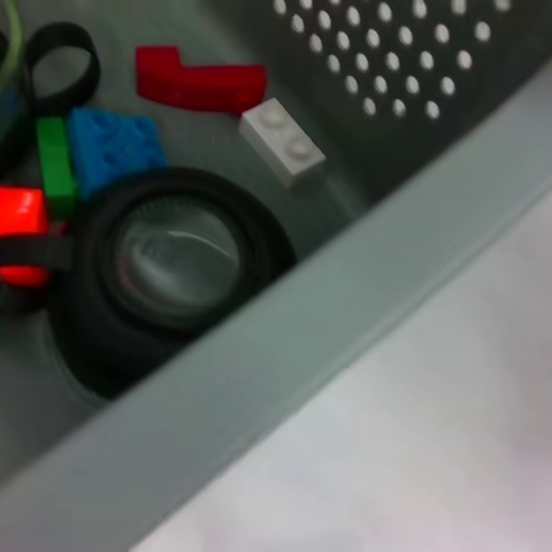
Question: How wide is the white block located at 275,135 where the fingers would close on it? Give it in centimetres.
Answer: 1.7 cm.

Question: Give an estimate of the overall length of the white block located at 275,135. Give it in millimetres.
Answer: 32 mm.

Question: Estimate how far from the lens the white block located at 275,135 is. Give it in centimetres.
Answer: 26.2 cm.

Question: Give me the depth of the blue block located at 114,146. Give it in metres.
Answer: 0.246 m.

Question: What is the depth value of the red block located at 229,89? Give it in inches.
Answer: 10.5 in.

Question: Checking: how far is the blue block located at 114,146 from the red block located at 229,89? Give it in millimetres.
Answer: 54 mm.

